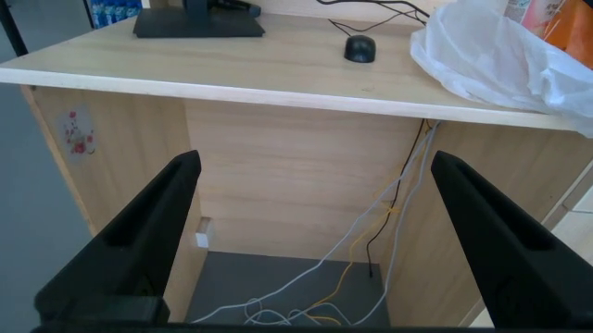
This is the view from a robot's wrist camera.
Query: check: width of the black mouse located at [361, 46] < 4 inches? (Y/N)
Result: Y
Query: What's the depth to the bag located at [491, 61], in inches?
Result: The camera is 14.6 inches from the bag located at [491, 61].
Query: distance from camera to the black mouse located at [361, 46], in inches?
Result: Its depth is about 19.6 inches.
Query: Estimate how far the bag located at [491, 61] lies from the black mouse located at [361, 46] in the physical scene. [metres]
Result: Just about 0.199 metres.
